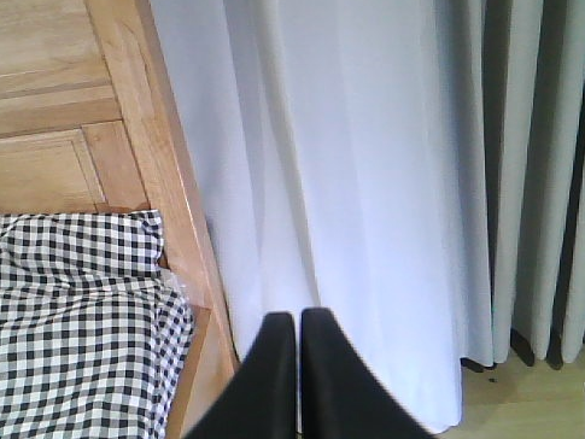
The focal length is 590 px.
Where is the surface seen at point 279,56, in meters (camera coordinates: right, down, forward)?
(-0.019, -0.233, 0.846)

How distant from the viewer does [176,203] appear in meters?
0.906

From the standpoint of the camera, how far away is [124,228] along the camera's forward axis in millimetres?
905

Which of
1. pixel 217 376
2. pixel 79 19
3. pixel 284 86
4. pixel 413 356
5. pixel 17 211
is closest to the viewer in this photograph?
pixel 79 19

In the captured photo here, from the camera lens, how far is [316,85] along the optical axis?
89.2 cm

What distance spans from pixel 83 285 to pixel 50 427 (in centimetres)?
23.8

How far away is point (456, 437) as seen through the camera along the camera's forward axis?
121.7cm

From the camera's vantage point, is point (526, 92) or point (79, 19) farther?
point (526, 92)

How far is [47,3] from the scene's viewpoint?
0.775m

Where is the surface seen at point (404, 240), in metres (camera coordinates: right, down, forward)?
(0.189, 0.036, 1.009)

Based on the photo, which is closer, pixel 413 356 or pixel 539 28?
pixel 539 28

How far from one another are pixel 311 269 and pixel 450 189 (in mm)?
264

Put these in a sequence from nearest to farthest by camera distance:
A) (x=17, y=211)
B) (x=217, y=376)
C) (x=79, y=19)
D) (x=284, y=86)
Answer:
(x=79, y=19)
(x=284, y=86)
(x=17, y=211)
(x=217, y=376)

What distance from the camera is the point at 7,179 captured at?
906 millimetres

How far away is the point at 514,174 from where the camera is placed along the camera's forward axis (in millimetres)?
1069

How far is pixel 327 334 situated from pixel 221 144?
90.4 centimetres

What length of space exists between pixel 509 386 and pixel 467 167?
53.2cm

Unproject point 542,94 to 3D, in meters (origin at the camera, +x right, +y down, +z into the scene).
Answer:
(0.437, -0.219, 1.049)

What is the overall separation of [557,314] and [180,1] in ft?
3.181

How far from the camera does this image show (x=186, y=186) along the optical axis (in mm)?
903

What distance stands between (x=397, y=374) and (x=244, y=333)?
0.294 meters

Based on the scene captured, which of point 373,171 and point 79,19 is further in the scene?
point 373,171

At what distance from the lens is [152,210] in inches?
36.11
